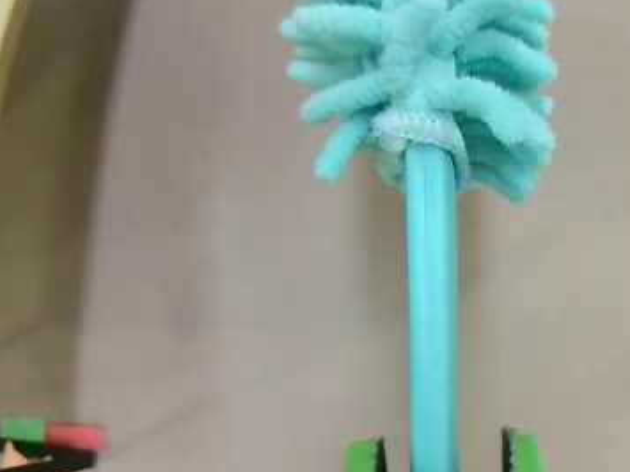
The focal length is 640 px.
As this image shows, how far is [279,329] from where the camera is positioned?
0.41 m

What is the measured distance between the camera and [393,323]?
0.40 m

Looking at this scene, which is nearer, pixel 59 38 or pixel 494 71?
pixel 494 71

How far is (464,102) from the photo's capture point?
14.4 cm

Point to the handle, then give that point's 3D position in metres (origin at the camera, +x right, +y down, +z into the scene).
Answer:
(432, 439), at (0.023, 0.042, 0.126)

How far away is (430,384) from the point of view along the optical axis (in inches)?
5.02

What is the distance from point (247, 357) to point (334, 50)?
0.923ft

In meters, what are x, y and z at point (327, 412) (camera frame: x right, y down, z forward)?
(0.006, 0.110, 0.393)

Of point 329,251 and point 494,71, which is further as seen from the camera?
point 329,251

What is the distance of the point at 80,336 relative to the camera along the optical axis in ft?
1.39

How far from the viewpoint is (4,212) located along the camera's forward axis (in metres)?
0.45

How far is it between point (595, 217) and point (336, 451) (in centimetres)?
22.8

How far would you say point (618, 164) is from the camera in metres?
0.41

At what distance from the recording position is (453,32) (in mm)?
142

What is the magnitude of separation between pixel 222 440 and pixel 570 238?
0.26 m

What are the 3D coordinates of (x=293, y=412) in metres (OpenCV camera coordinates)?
(-0.015, 0.110, 0.395)

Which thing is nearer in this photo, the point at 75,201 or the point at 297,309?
the point at 297,309

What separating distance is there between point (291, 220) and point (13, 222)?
214mm
